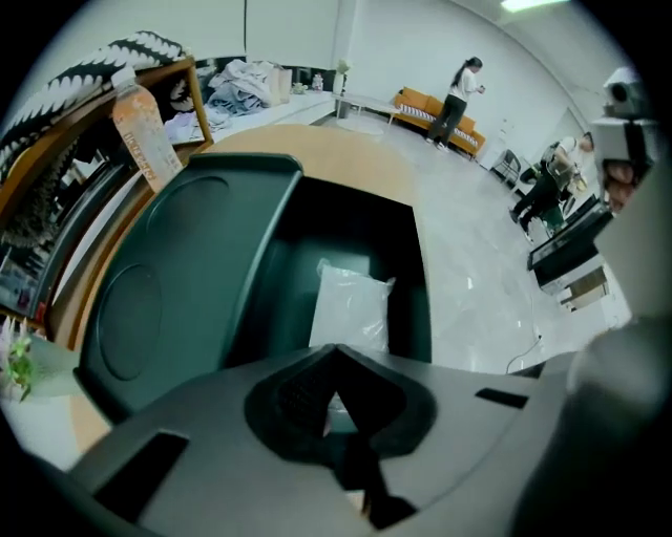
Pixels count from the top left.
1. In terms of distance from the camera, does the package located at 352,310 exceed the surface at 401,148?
no
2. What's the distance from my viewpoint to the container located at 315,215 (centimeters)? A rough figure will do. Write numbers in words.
nineteen centimetres
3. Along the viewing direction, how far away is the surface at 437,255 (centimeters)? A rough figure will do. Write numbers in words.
eighty-four centimetres
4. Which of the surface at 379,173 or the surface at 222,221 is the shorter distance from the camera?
the surface at 222,221
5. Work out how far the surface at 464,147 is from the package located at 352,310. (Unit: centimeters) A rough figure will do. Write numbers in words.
three hundred seventy-eight centimetres
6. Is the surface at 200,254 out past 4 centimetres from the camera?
yes
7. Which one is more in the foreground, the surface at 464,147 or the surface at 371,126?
the surface at 371,126
